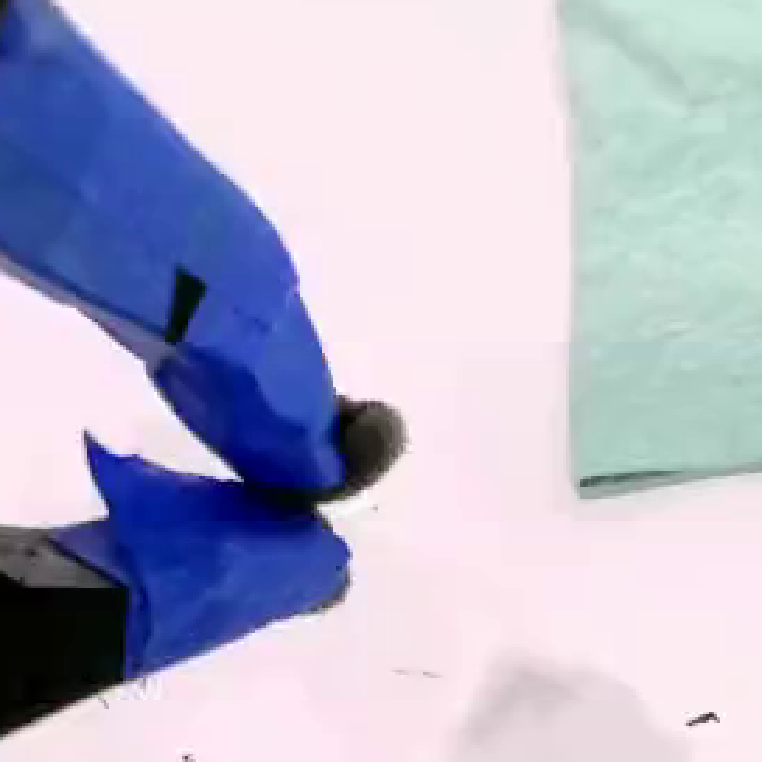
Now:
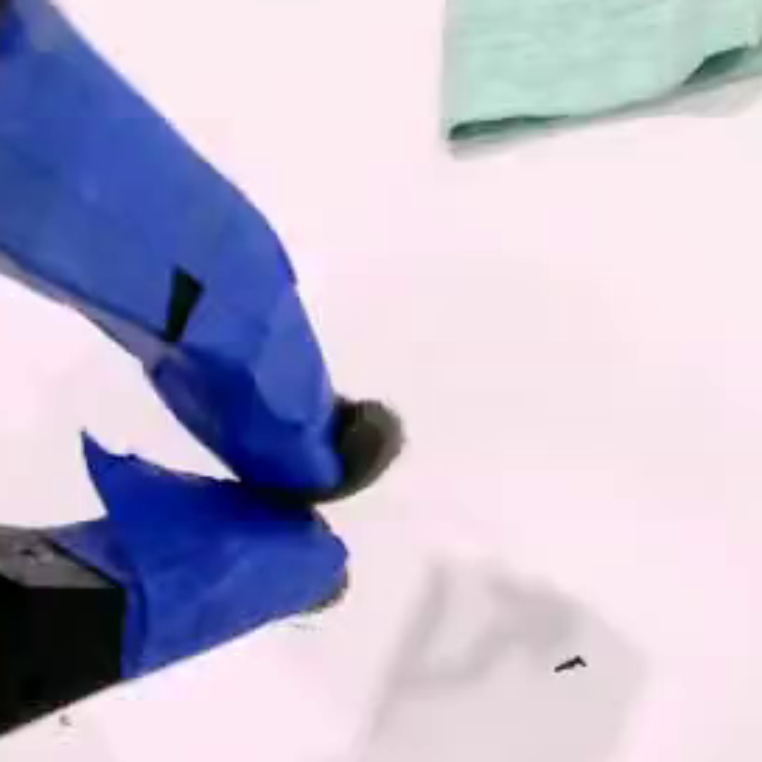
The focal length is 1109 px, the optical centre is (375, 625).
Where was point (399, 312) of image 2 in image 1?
[522, 382]
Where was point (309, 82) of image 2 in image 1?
[437, 157]
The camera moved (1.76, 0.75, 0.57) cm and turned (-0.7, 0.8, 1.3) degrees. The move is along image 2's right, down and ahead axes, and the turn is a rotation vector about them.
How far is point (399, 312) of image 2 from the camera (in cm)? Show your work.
Same point in image 1: (522, 382)
Lens distortion: small
With the camera's turn undone = (522, 382) rotated by (0.7, -0.8, -1.3) degrees = (501, 365)
Disparity in x = 501 - 399 = 102 px
Pixels from centre = 501 - 375 = 126 px
Depth = (focal length * move right - pixels from centre * move ahead) / disparity = (1109 * 1.76 - 126 * 0.57) / 102 = (1951.84 - 71.82) / 102 = 1880.02 / 102 = 18.4 cm
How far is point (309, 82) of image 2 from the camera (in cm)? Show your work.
Same point in image 1: (437, 157)
Lens distortion: small
With the camera's turn undone = (437, 157) rotated by (0.7, -0.8, -1.3) degrees = (411, 140)
Disparity in x = 411 - 309 = 102 px
Pixels from centre = 411 - 375 = 36 px
Depth = (focal length * move right - pixels from centre * move ahead) / disparity = (1109 * 1.76 - 36 * 0.57) / 102 = (1951.84 - 20.52) / 102 = 1931.32 / 102 = 18.9 cm
